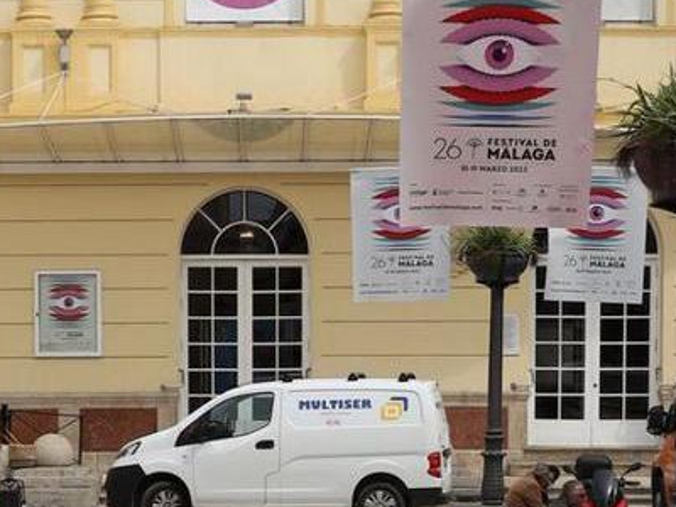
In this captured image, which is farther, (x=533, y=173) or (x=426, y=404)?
(x=426, y=404)

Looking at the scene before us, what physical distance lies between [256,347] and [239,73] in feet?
13.4

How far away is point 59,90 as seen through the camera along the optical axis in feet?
79.6

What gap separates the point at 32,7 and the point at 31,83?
1129mm

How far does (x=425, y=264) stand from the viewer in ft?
66.7

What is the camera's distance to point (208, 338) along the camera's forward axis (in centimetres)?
2493

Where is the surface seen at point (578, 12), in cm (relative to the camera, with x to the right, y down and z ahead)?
(125, -125, 878)

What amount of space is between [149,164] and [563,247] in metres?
7.20

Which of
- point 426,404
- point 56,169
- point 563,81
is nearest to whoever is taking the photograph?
point 563,81

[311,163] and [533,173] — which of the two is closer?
[533,173]

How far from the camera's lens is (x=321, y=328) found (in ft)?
80.9

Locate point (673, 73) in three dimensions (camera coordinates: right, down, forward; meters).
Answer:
(1.92, -1.03, 9.68)

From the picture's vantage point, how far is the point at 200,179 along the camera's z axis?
24608 millimetres

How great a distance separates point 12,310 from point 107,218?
1970 mm

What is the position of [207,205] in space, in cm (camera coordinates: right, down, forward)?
(-197, -72, 2482)

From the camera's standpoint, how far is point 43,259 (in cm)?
2459

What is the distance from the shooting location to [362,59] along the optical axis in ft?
80.7

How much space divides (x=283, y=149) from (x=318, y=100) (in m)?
0.97

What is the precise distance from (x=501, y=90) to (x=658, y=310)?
16776 millimetres

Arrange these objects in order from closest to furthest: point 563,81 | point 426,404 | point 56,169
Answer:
1. point 563,81
2. point 426,404
3. point 56,169

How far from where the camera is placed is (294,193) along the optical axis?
24.7 m

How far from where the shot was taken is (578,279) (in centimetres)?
1973
